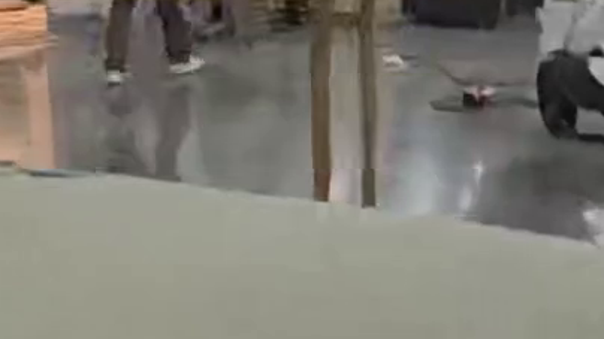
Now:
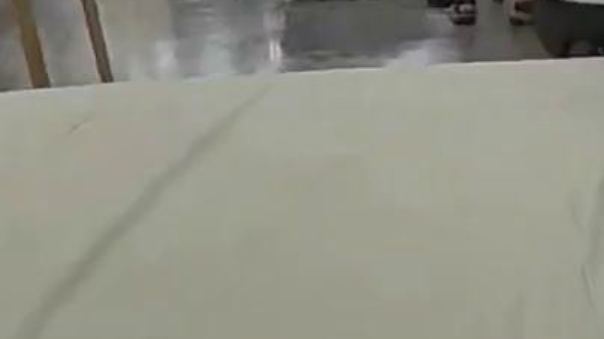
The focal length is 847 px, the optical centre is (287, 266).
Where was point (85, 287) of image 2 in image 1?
out of view
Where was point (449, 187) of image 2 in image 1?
out of view
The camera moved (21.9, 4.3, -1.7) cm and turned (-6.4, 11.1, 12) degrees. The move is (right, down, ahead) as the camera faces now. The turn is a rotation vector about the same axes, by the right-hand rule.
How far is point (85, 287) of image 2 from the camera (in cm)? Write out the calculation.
In image 1: out of view, so can't triangulate
Estimated depth ≈ 55.4 cm
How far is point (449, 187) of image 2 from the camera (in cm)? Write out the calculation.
In image 1: out of view, so can't triangulate
Estimated depth ≈ 64.6 cm
